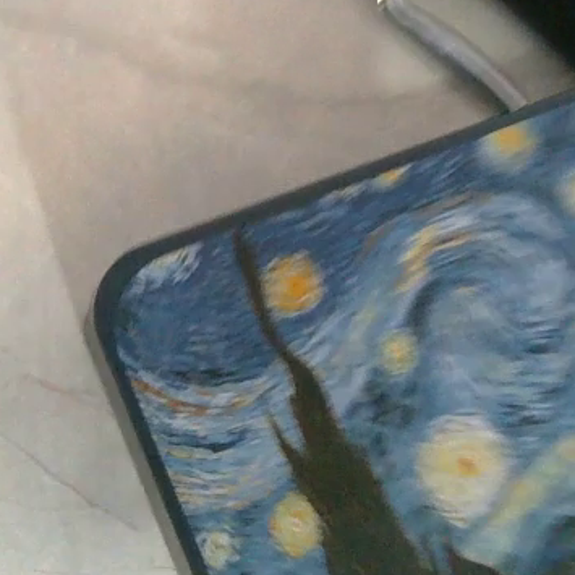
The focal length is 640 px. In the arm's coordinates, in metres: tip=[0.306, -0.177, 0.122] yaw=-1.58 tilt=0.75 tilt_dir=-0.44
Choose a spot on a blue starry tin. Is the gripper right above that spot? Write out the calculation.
Blue starry tin: at (428, 396)
Going straight down, the gripper lands at: (206, 470)
Offset right in the picture: about 0.048 m
Offset up in the picture: about 0.013 m
Picture right, in the arm's axes = (cos(yaw), sin(yaw)) = (cos(-1.58), sin(-1.58)) = (-0.009, -1.000)
Picture up, in the arm's axes = (-sin(yaw), cos(yaw)) = (1.000, -0.009)
Move = offset right * picture right + offset up * picture up = 0.048 * (-0.009, -1.000) + 0.013 * (1.000, -0.009) = (0.013, -0.048) m
Target = tip + move = (0.306, -0.177) + (0.013, -0.048) = (0.319, -0.225) m
Distance to move = sqrt(0.013^2 + (-0.048)^2) = 0.050 m
Lined up (within 0.02 m)? 0.050 >= 0.02, so no
